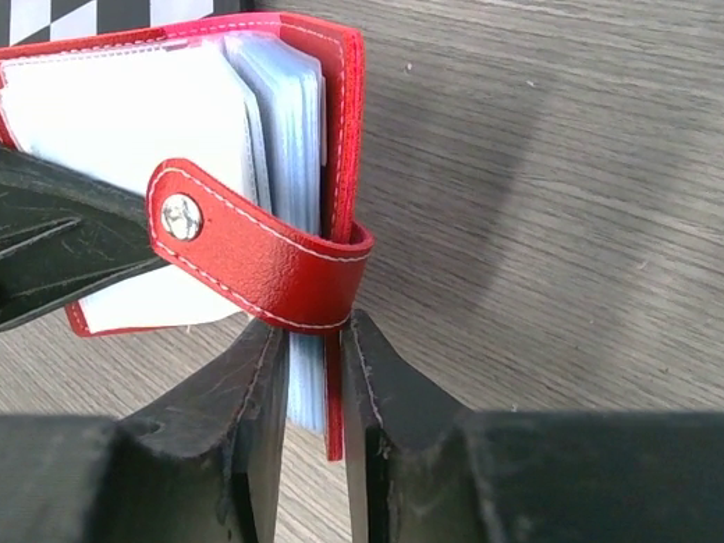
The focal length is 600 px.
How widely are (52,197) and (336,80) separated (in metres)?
0.094

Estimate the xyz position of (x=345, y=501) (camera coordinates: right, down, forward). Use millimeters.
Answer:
(-6, 78, 208)

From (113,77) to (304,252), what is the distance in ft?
0.261

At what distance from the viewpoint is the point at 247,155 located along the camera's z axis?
12.8 cm

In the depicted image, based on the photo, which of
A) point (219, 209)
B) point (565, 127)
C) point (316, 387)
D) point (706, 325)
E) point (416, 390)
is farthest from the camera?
point (565, 127)

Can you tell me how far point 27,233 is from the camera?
175mm

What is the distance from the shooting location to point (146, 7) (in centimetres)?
25.5

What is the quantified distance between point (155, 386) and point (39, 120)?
13.2 cm

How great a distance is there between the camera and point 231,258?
0.118 meters

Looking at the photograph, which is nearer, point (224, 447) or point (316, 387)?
point (224, 447)

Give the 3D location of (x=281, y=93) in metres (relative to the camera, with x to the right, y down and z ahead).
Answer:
(-0.017, -0.036, 0.122)

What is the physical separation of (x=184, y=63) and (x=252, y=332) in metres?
0.069

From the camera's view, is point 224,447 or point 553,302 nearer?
point 224,447

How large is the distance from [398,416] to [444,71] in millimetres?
157

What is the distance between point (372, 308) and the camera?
211mm

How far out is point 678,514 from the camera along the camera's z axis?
32 millimetres

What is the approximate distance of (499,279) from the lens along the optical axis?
0.191 m

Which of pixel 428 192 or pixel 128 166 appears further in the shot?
pixel 428 192

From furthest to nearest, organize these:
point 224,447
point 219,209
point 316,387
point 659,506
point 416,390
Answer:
point 316,387 → point 219,209 → point 416,390 → point 224,447 → point 659,506

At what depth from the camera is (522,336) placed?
186 mm

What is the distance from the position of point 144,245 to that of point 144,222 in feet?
0.046

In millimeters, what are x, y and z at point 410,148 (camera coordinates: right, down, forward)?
(16, -43, 211)

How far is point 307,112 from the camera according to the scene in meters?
0.124
